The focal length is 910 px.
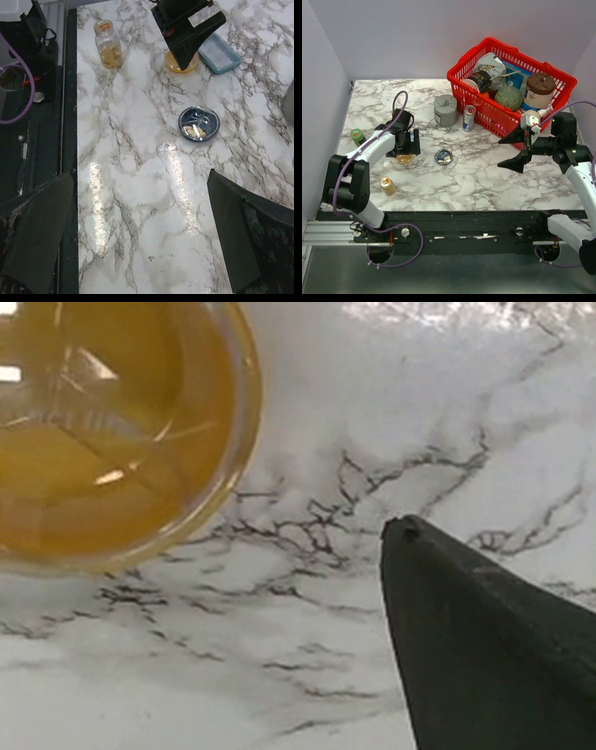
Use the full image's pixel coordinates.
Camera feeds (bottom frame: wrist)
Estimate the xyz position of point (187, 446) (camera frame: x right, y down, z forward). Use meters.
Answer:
(-0.020, -0.015, 0.167)

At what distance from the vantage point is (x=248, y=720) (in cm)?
23.0

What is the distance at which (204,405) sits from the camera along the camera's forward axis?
0.16 m

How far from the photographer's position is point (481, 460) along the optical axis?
196 mm

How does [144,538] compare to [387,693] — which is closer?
[144,538]

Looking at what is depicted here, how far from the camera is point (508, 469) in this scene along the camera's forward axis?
0.20 m

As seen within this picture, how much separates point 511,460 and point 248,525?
0.06 metres

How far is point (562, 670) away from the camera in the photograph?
0.09m

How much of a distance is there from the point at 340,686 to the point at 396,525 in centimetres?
8.9

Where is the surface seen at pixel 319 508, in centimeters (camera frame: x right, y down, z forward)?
(0.4, -0.4, 19.7)

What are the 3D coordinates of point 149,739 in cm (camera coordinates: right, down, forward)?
(-3.7, 5.3, 22.9)

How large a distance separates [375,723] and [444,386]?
93 mm

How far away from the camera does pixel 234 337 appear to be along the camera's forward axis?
0.15m

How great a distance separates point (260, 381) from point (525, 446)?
66 mm

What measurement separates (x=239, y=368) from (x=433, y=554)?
0.05 meters

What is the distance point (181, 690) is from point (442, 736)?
0.352 feet

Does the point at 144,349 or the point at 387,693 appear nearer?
the point at 144,349

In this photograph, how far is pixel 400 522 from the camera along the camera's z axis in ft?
0.48

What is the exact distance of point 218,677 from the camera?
8.66 inches

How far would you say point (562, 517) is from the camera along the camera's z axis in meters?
0.21
